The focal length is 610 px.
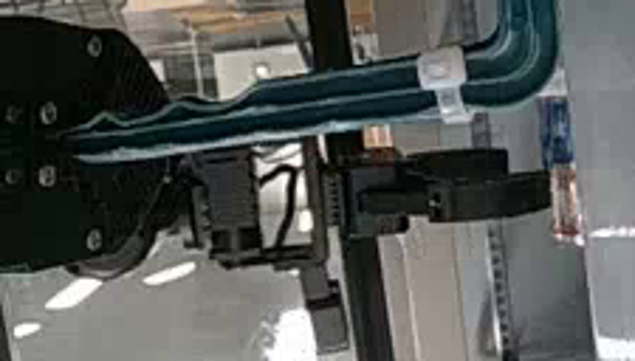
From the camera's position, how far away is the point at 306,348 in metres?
0.71

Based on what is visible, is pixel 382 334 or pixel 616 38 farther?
pixel 382 334

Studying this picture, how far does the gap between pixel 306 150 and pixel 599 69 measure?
1.194 ft

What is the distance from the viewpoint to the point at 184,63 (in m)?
0.71

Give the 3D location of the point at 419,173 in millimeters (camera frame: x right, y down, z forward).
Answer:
(74, -5, 443)

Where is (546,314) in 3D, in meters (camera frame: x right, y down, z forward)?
(0.236, 0.138, 0.623)

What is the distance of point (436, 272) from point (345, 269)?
9.1 cm

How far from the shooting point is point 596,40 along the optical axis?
11.2 cm

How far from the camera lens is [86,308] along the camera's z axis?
29.92 inches

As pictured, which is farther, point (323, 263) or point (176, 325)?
point (176, 325)

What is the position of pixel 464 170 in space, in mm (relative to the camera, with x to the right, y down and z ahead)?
(104, -7, 428)

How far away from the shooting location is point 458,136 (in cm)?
60.2

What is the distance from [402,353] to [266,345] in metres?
0.16

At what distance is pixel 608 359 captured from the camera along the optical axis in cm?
13.0

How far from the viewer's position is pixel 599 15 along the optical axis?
0.11 metres

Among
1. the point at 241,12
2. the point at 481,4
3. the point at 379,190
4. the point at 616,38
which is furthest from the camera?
the point at 241,12

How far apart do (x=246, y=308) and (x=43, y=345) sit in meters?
0.27

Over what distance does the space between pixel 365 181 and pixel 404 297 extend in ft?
0.77

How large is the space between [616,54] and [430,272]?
20.90 inches

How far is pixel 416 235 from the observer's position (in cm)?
61.4

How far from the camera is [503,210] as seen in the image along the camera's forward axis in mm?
410

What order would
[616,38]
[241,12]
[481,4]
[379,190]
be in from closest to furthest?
[616,38], [379,190], [481,4], [241,12]

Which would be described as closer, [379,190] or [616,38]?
[616,38]
